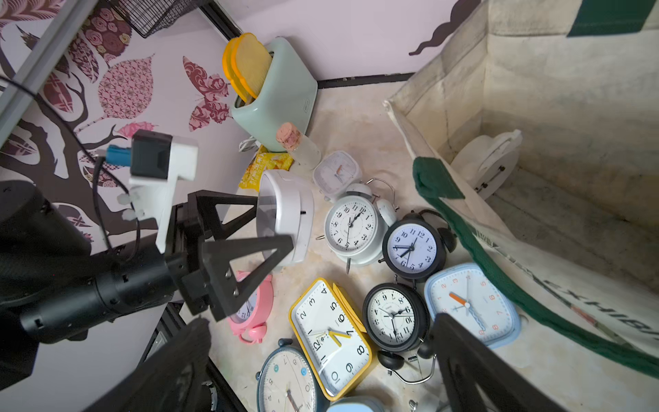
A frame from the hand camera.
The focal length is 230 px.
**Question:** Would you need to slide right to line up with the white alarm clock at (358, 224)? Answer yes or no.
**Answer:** yes

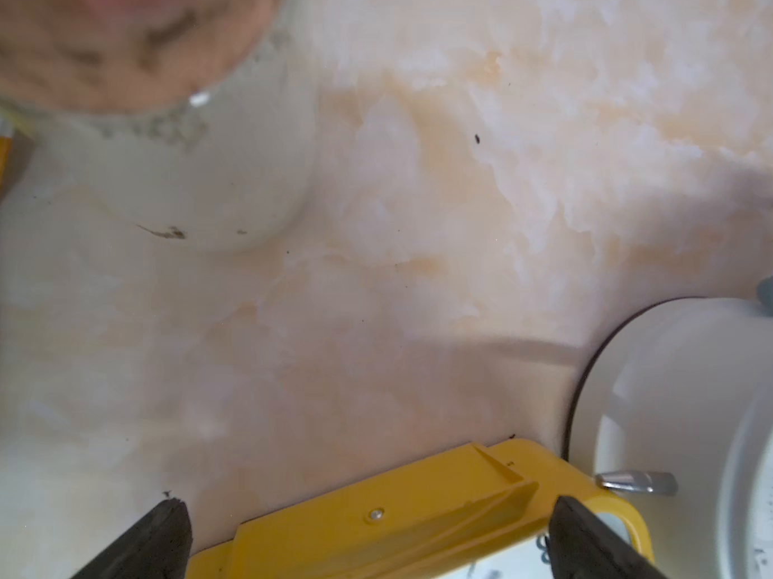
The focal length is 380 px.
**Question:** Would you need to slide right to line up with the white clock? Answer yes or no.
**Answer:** yes

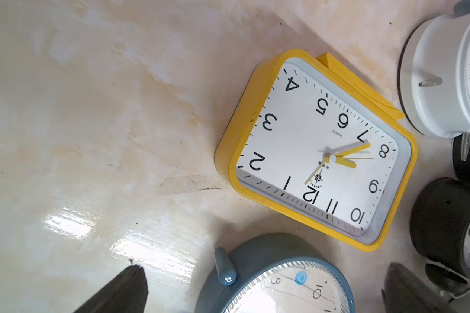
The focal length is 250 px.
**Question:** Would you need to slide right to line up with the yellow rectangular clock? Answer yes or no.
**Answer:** yes

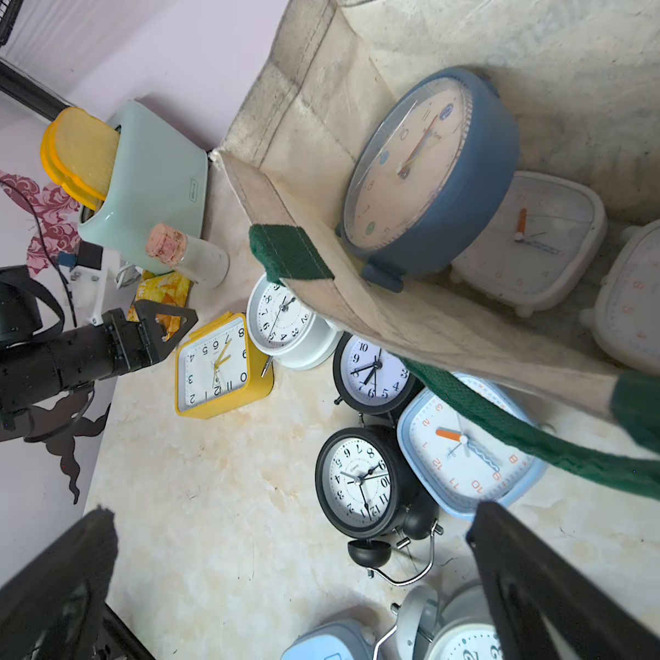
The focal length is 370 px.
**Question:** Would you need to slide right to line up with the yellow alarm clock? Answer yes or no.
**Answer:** no

